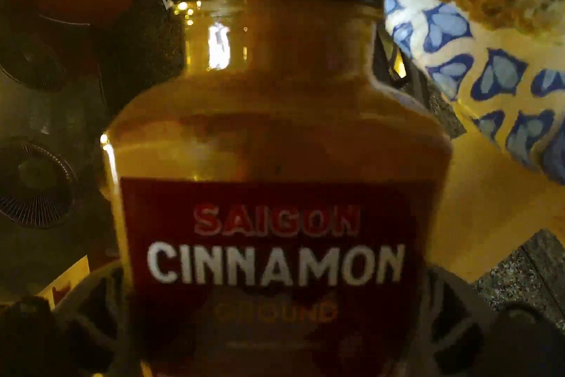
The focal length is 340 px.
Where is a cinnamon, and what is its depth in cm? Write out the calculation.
Pixel: (272, 199)
Edge pixels: (113, 216), (449, 160)
Apparent span = sqrt((449 - 113)^2 + (216 - 160)^2) = 341 px
True span ≈ 7.5 cm
Distance = focal length * true span / apparent span = 340 * 7.5 / 341 = 7.5 cm
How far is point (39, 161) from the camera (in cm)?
67.9
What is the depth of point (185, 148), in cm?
6.6
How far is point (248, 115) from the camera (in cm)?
6.5
